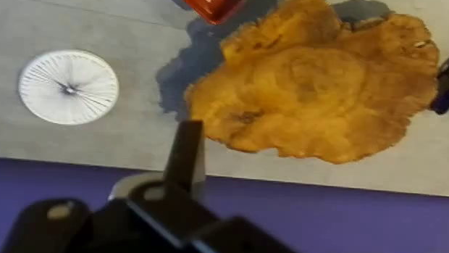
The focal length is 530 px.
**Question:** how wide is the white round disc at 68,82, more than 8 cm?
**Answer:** yes

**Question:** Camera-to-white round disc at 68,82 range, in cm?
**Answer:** ~58.9 cm

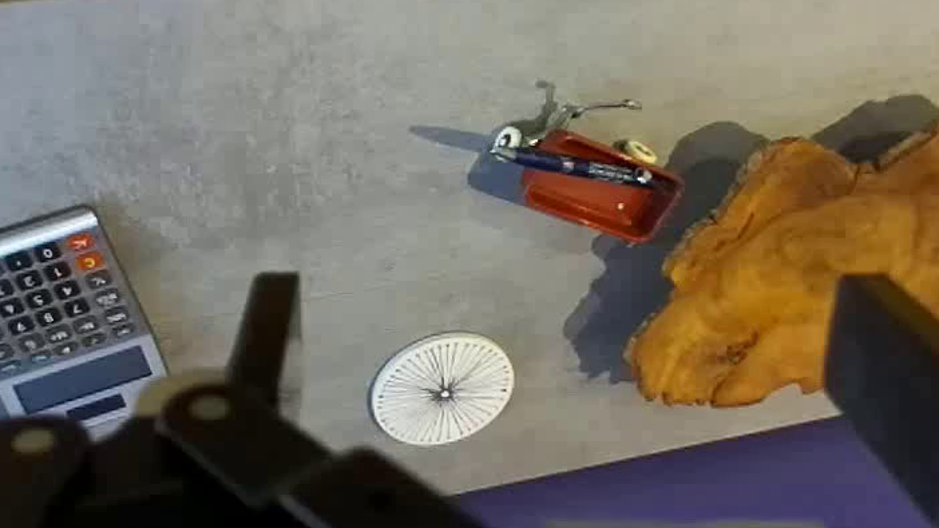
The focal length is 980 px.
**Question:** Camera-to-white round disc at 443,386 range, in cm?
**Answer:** ~69.6 cm

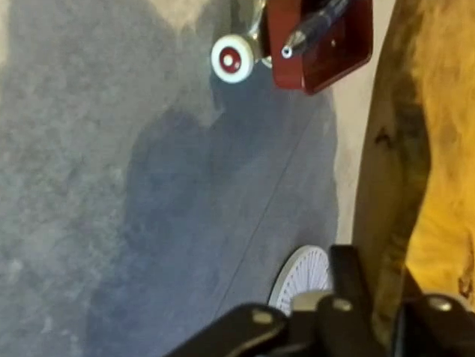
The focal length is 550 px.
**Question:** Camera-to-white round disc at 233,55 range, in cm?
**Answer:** ~25.0 cm

